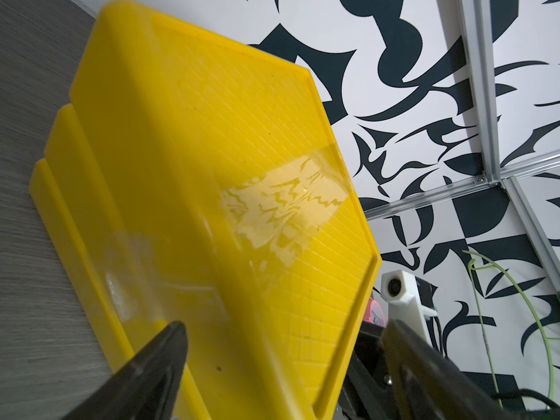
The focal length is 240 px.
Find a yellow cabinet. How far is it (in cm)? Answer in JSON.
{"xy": [230, 145], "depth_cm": 12.4}
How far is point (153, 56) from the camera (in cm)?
10.4
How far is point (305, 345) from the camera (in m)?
0.124
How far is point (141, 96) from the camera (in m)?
0.101
